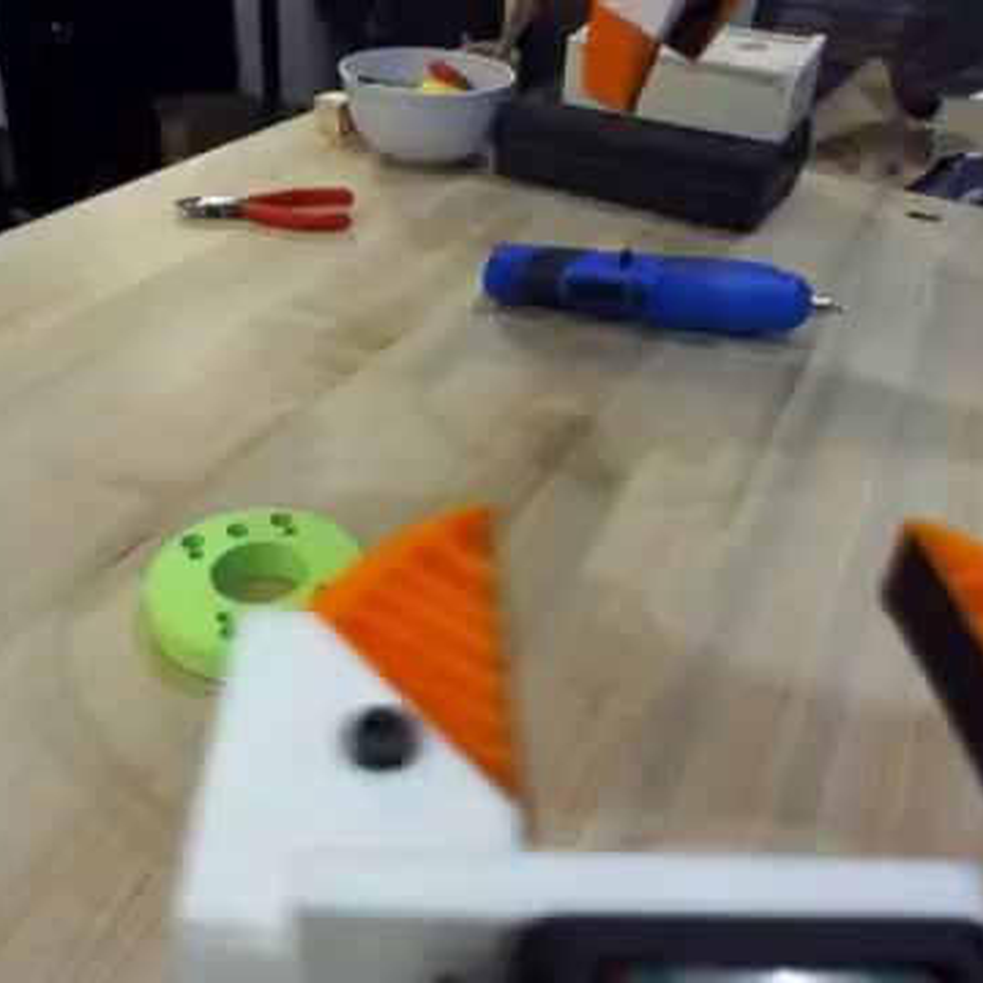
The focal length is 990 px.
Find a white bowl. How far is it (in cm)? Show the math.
Location: (427, 96)
Opposite edges: (348, 106), (501, 106)
Size in pixels = 501 − 348 = 153 px
Real size ≈ 12.8 cm
Depth = focal length × real size / size in pixels = 990 × 12.8 / 153 = 82.8 cm
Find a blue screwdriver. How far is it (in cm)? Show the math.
Location: (645, 285)
Opposite edges: (654, 326), (662, 256)
Size in pixels = √((662 − 654)² + (326 − 256)²) = 70 px
Real size ≈ 4.3 cm
Depth = focal length × real size / size in pixels = 990 × 4.3 / 70 = 60.8 cm
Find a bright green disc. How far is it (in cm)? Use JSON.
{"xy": [252, 580], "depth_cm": 41.7}
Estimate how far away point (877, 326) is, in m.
0.66
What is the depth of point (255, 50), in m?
2.55
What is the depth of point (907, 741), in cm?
37.3
